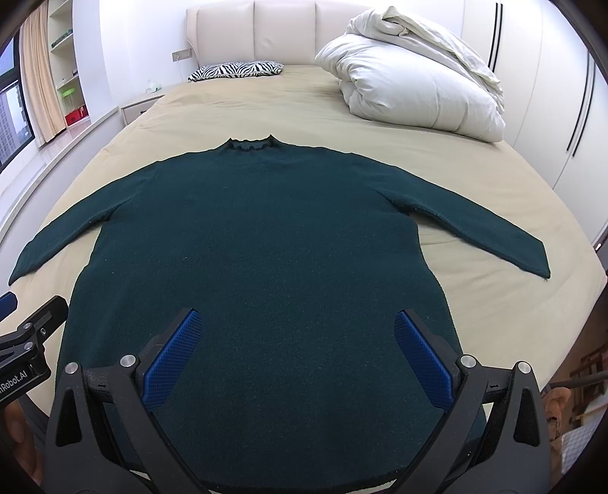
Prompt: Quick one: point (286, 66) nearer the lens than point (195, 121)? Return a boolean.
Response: False

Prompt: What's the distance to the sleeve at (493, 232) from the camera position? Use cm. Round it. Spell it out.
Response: Thirty-five centimetres

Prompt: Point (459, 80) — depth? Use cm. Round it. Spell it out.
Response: Fifty-six centimetres

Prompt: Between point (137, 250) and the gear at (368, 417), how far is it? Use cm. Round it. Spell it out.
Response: No gear visible

